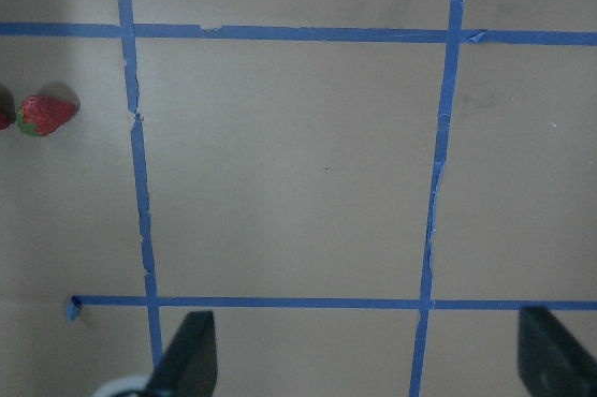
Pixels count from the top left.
State whether the strawberry at (41, 113) appears left or right of the gripper. left
If we only count the gripper's forward direction, how far is the strawberry at (41, 113) from the fingertips? I need it in cm. 20.6 cm
What is the up/down distance the TCP must travel in the tool frame to align with the strawberry at (41, 113)? I need it in cm. up: 5.7 cm
